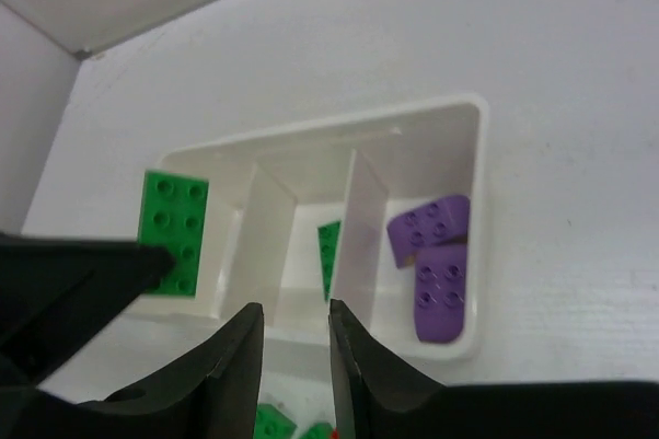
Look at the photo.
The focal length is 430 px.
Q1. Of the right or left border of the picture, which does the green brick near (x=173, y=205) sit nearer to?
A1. left

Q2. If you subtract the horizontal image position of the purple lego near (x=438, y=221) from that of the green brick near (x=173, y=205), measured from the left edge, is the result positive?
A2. no

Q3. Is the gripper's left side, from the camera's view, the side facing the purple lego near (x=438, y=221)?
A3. no

